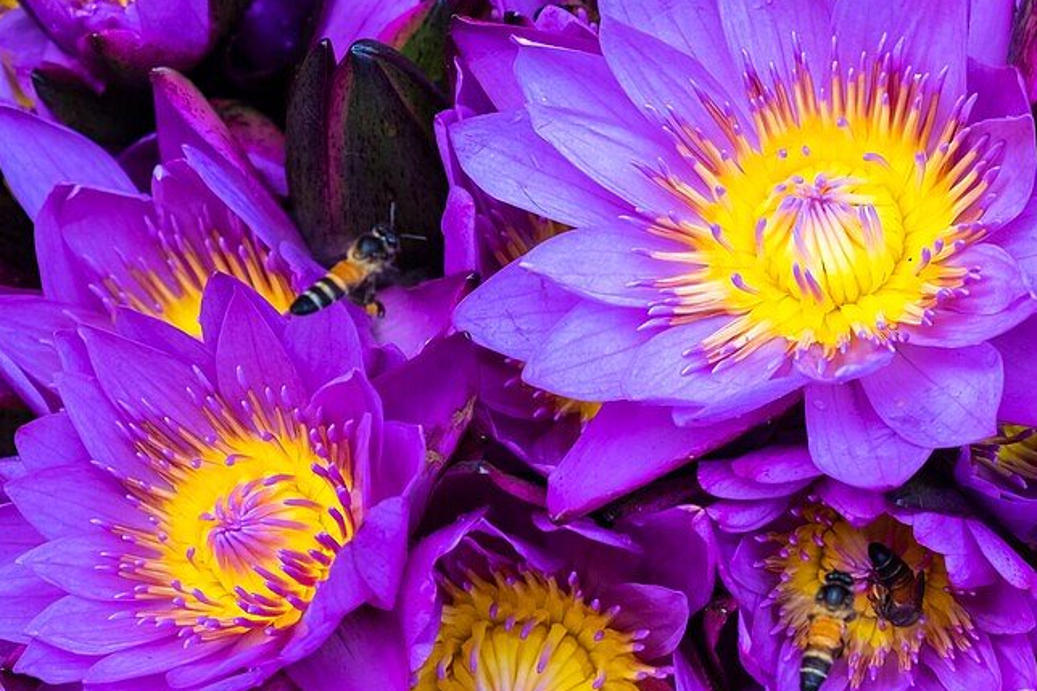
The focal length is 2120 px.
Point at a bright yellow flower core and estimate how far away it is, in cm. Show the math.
Location: (825, 213)
Edge pixels: (673, 295), (978, 136)
Size in pixels = √((978 − 673)² + (295 − 136)²) = 344 px
Physical size ≈ 3.7 cm
Distance from the camera = focal length × physical size / size in pixels = 2120 × 3.7 / 344 = 22.8 cm
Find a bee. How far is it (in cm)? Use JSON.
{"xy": [828, 628], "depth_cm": 22.3}
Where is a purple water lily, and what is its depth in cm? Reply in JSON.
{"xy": [786, 213], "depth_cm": 22.7}
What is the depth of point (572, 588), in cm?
22.7
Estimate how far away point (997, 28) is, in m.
0.225
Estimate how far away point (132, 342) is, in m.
0.223
